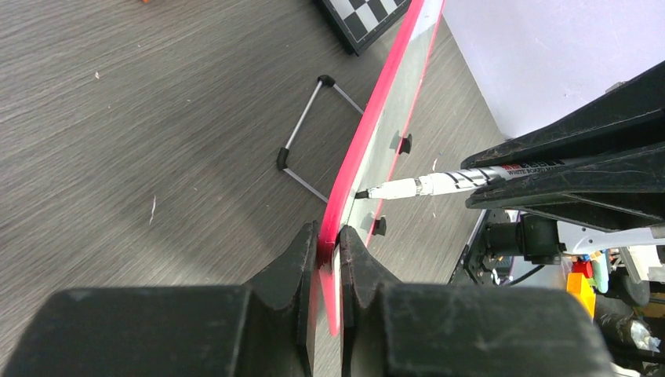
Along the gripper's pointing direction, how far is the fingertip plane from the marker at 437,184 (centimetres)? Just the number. 1.6
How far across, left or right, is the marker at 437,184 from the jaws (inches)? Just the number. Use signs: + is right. +1.9
